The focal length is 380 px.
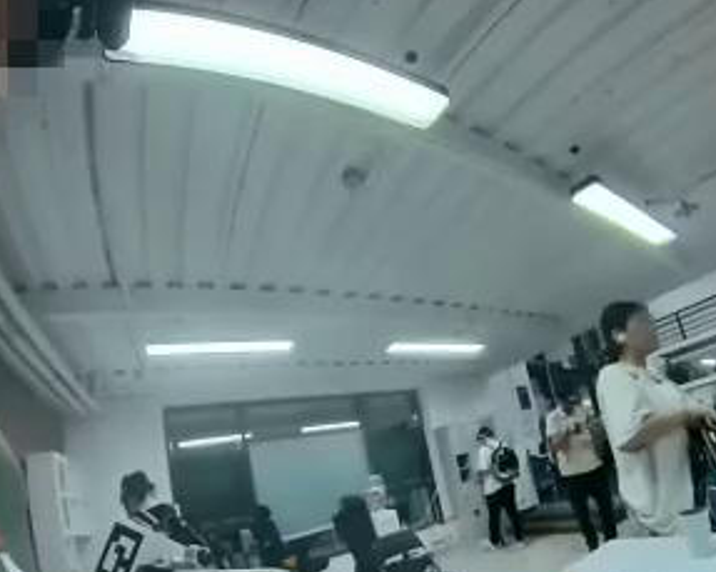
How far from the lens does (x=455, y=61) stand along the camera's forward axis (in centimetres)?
175.0

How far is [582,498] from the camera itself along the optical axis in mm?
2616

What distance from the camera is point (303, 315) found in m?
3.510

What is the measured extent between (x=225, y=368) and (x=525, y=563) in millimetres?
4358

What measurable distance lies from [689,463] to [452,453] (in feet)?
14.999

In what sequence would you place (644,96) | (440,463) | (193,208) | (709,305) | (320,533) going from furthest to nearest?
(709,305), (440,463), (320,533), (193,208), (644,96)

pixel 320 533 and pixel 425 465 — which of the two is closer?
pixel 320 533

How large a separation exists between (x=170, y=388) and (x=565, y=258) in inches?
189.64

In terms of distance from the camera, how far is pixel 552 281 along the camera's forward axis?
3737 millimetres

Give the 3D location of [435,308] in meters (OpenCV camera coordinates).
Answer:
(0.793, 0.220, 4.040)

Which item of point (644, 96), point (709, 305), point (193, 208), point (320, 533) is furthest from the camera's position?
point (709, 305)

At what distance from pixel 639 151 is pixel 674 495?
7.465 feet

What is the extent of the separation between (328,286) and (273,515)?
9.868 feet

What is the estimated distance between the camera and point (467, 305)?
4188 mm

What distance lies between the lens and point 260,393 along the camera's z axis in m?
5.099

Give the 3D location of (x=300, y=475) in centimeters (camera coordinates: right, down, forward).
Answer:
(-88.0, 236.8, 476.7)

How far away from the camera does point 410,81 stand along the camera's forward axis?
1.465 meters

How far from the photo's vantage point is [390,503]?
4777 millimetres

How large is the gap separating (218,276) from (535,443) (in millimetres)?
5196

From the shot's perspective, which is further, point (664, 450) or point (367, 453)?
point (367, 453)

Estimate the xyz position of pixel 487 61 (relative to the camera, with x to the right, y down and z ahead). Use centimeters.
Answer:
(51.5, -109.8, 174.2)

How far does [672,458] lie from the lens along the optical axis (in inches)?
31.45
